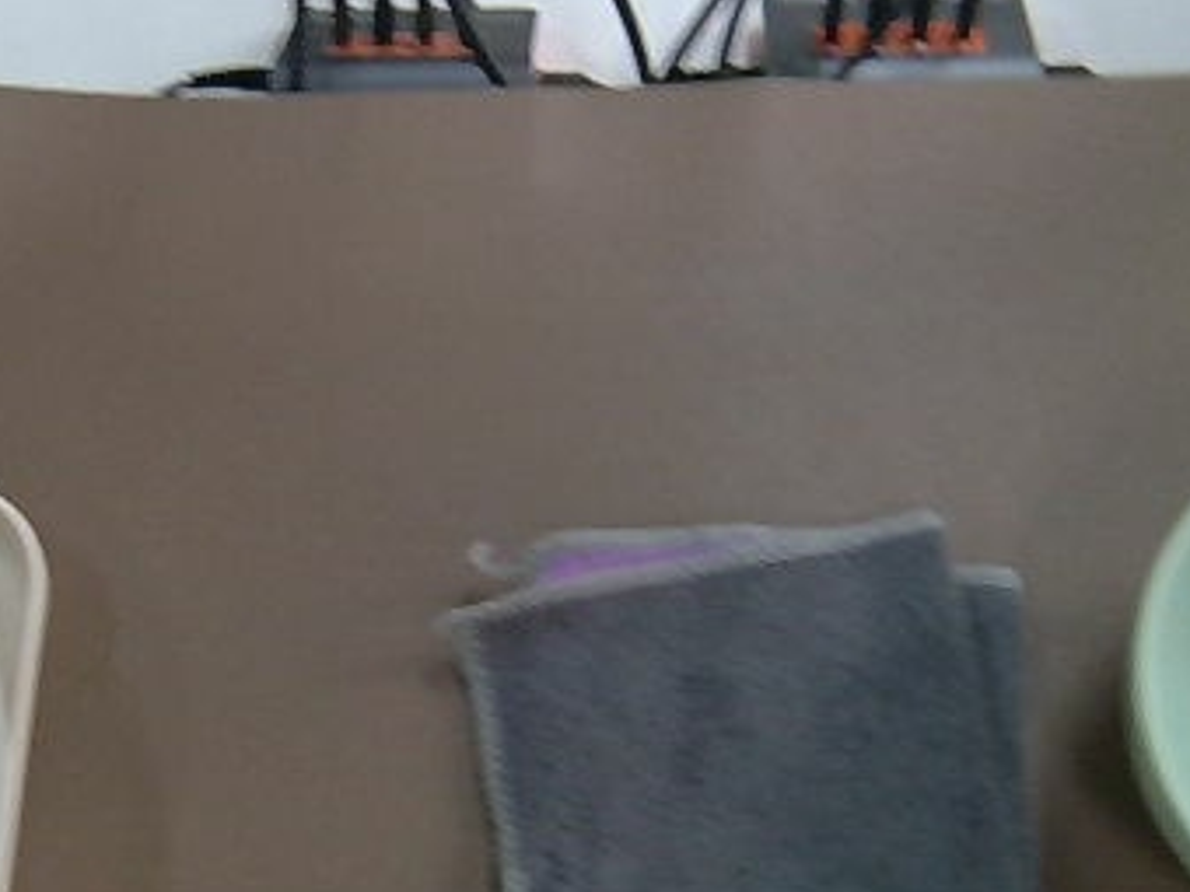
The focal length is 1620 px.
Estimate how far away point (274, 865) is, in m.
0.405
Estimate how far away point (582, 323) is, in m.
0.449
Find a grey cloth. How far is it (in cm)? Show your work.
Pixel: (754, 729)
Endpoints: (489, 790), (1020, 763)
Span in the image = sqrt((1020 - 489)^2 + (790 - 763)^2) = 532 px
Real span: about 12.8 cm
Depth = focal length * real span / span in the image = 1620 * 12.8 / 532 = 39.0 cm
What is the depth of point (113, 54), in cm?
62.4
